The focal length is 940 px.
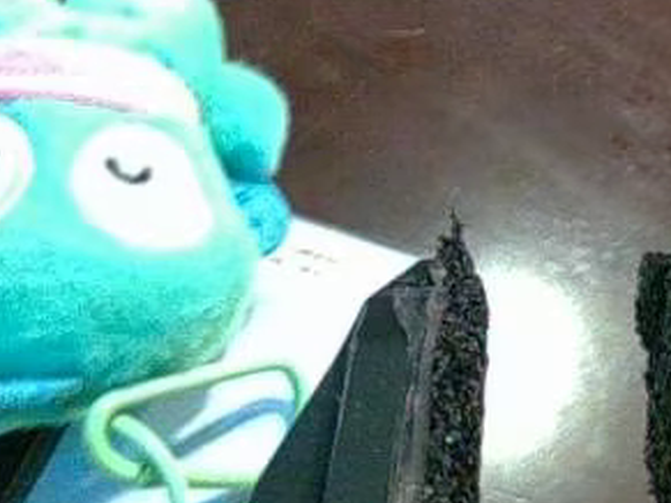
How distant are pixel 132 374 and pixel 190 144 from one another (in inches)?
1.55

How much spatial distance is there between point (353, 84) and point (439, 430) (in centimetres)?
17.2

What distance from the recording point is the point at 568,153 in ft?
0.761

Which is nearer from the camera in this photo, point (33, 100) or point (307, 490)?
point (307, 490)

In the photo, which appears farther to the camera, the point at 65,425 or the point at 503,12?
the point at 503,12

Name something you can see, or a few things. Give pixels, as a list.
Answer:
- green ring (181, 430)

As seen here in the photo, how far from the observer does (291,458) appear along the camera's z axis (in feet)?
0.269

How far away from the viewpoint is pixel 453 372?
0.087 metres

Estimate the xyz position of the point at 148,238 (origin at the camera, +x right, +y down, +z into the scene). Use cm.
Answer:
(-2.9, -0.2, 15.2)

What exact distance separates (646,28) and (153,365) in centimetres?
18.3

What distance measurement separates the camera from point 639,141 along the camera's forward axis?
0.236 metres

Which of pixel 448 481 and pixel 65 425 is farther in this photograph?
pixel 65 425

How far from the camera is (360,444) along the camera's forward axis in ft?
0.258

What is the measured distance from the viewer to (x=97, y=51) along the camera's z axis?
169 mm

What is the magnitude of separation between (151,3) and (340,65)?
0.224ft

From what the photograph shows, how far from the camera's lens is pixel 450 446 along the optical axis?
3.18 inches

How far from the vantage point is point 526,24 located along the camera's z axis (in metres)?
0.262

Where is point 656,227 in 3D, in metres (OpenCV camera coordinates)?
(0.078, -0.006, 0.219)
